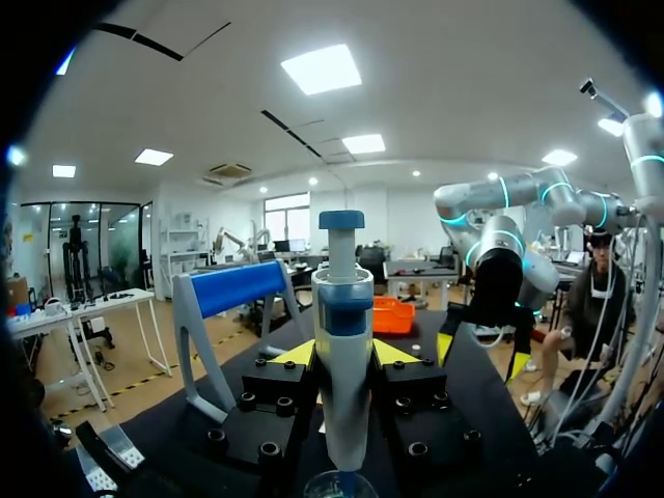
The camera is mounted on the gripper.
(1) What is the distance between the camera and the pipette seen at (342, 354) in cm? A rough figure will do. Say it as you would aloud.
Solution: Seven centimetres.
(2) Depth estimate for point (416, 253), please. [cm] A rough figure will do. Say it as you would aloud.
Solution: Four hundred twenty centimetres.
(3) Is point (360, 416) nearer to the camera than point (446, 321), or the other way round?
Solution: Point (360, 416).
